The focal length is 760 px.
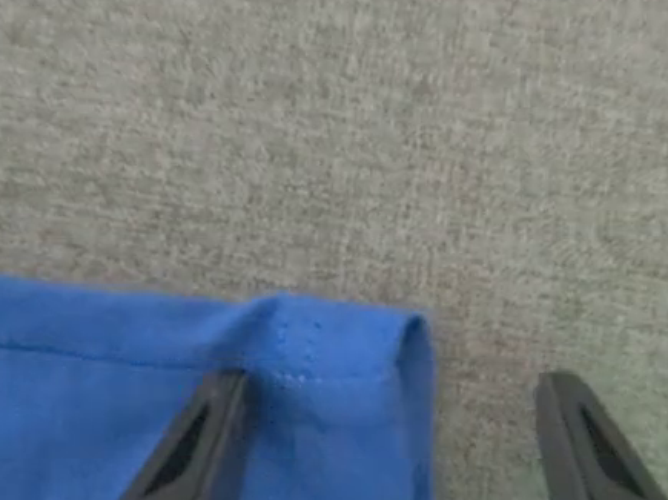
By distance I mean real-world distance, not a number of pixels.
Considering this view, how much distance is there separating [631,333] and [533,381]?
0.054ft

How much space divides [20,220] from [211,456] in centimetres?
4.5

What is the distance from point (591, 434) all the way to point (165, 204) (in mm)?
65

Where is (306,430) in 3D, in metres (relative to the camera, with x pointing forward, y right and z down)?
(0.097, -0.004, 0.023)

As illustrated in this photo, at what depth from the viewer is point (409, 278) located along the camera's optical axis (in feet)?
0.350

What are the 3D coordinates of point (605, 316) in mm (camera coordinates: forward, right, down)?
(107, 39, 10)

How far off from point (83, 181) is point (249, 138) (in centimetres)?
2.4

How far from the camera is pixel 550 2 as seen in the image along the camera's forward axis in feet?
0.391

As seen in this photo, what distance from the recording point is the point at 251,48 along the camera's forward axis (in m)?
0.115

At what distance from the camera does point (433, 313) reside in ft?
0.346

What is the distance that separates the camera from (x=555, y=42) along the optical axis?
117mm

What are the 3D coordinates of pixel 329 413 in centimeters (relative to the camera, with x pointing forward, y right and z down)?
(9.7, -0.1, 2.1)

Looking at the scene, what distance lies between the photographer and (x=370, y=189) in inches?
4.32

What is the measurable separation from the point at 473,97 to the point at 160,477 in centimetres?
7.0

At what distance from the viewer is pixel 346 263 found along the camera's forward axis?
0.350ft

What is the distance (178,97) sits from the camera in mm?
112

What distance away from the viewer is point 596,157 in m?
0.113

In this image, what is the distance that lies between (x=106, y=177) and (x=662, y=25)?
8.9 centimetres
